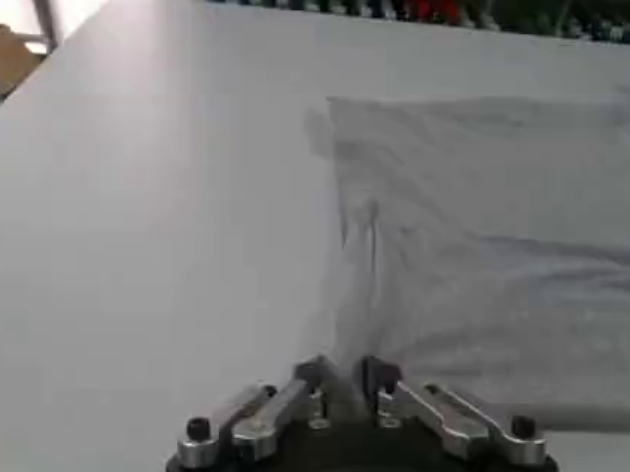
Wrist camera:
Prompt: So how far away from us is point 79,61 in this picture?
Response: roughly 46.7 centimeters

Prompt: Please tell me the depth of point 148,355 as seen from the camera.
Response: roughly 23.3 centimeters

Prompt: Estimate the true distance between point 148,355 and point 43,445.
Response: roughly 5.6 centimeters

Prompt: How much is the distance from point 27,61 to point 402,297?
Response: roughly 205.5 centimeters

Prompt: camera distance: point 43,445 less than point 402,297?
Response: yes

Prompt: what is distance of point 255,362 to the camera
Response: roughly 23.6 centimeters

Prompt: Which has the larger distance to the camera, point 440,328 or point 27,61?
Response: point 27,61

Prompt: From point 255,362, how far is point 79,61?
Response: roughly 37.6 centimeters

